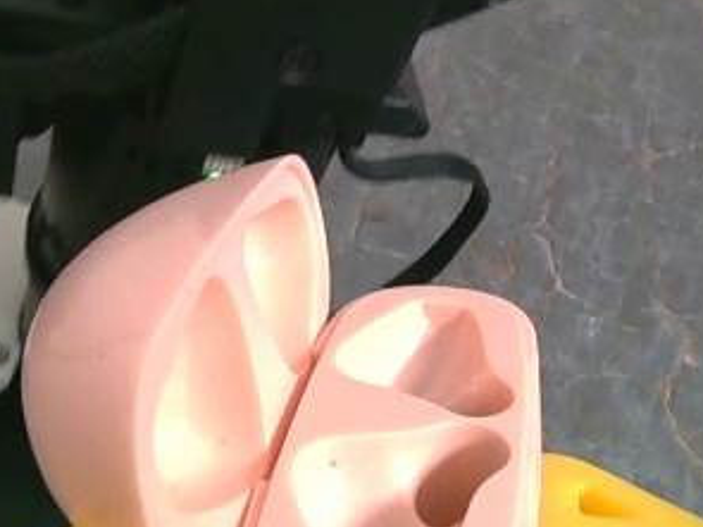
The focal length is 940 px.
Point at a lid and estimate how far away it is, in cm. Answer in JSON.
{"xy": [168, 361], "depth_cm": 6.5}
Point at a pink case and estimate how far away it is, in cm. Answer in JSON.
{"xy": [363, 456], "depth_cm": 7.3}
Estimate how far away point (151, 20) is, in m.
0.137
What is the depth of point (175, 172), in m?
0.166
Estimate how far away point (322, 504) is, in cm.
7.0
